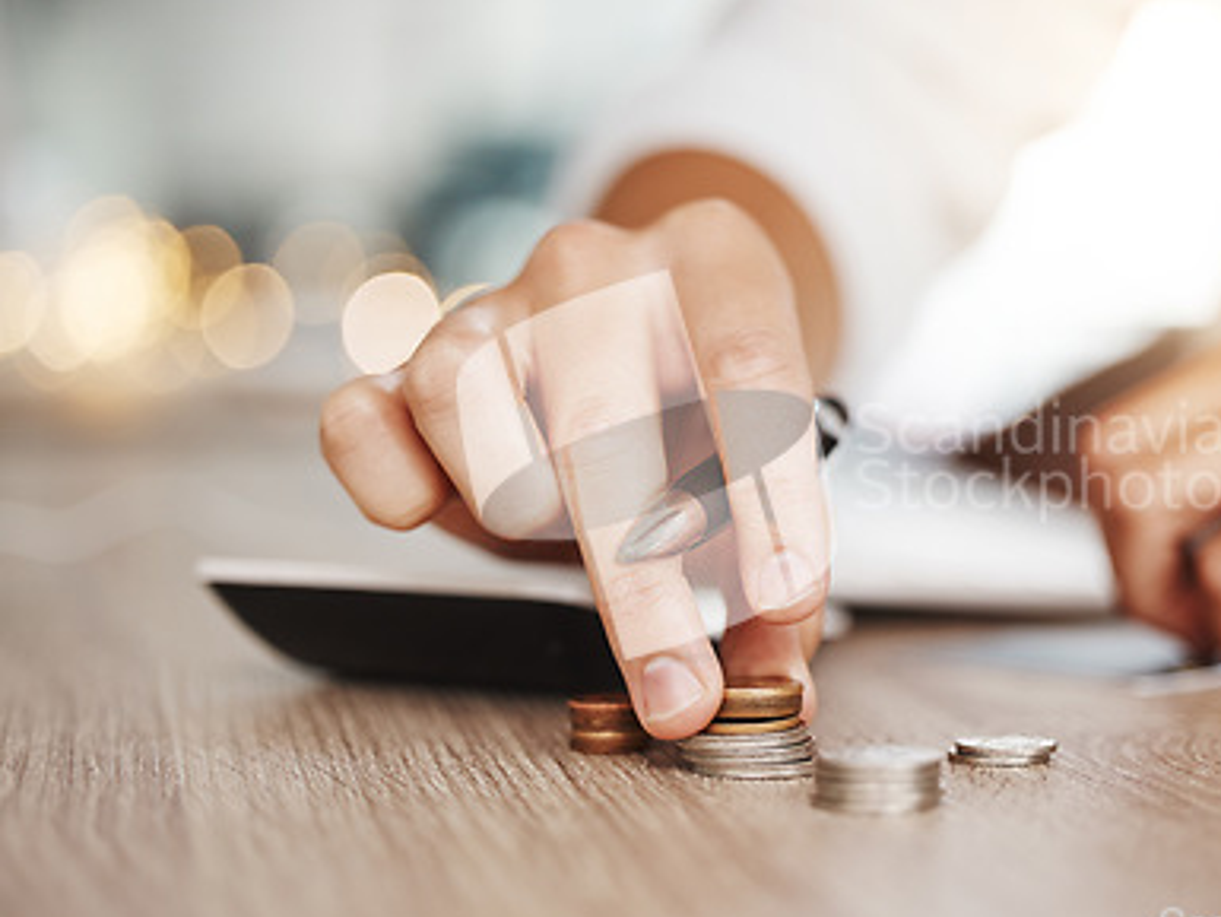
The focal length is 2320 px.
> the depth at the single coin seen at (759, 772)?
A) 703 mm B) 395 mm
B
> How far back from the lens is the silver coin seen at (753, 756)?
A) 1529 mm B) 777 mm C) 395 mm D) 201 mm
C
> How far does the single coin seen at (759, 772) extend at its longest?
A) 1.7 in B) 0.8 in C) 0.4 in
B
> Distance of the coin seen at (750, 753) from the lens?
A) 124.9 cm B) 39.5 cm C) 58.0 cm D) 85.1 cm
B
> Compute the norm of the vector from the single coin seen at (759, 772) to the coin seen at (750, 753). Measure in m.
0.004 m.
